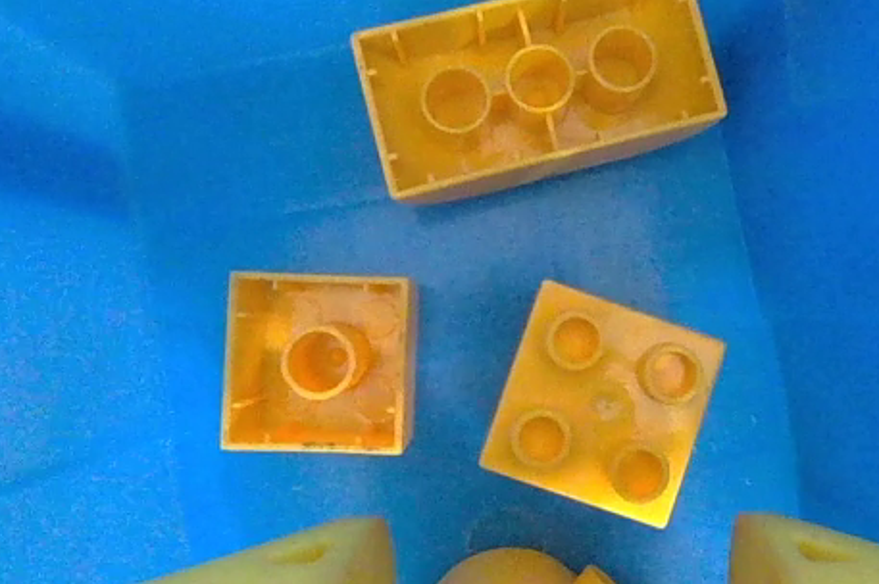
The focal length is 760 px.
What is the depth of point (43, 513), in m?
0.112
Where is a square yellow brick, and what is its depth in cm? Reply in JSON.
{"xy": [608, 387], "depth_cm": 12.1}
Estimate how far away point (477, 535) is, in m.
0.157
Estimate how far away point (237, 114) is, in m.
0.158
